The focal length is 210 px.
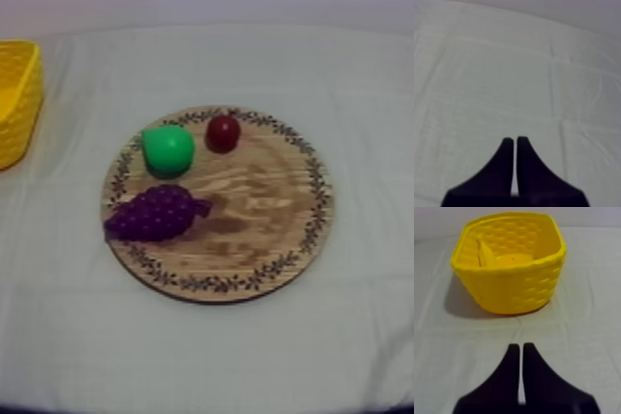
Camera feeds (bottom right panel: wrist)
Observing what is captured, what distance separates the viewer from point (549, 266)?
1.053 feet

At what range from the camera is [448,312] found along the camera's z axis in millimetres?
420

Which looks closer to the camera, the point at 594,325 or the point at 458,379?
the point at 458,379

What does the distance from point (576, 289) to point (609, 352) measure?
16.7 centimetres

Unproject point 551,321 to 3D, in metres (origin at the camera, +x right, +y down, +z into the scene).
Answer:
(0.061, 0.019, 0.379)

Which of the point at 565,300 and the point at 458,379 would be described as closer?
the point at 458,379

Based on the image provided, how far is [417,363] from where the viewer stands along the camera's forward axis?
33.4 centimetres

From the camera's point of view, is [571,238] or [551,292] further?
[571,238]

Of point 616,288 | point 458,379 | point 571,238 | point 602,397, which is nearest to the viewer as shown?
point 602,397

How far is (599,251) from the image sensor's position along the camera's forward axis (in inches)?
21.34

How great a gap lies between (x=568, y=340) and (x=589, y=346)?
36 millimetres

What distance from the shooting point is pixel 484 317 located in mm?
400

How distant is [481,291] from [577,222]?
1.570 ft

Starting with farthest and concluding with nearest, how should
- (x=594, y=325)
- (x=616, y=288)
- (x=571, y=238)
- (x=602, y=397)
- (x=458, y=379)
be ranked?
(x=571, y=238) → (x=616, y=288) → (x=594, y=325) → (x=458, y=379) → (x=602, y=397)

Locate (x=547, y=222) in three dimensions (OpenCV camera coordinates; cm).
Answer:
(6.6, -19.4, 43.7)

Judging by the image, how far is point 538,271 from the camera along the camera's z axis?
0.32 m

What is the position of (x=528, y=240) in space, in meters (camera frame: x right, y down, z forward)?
(0.027, -0.171, 0.499)

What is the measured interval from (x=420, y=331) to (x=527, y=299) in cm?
21.9

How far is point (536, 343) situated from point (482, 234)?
0.29 m

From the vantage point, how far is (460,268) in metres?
0.32

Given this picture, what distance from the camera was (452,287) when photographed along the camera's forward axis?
478 millimetres

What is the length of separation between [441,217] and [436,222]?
2.7 cm

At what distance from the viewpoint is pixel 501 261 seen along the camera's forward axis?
0.51 metres
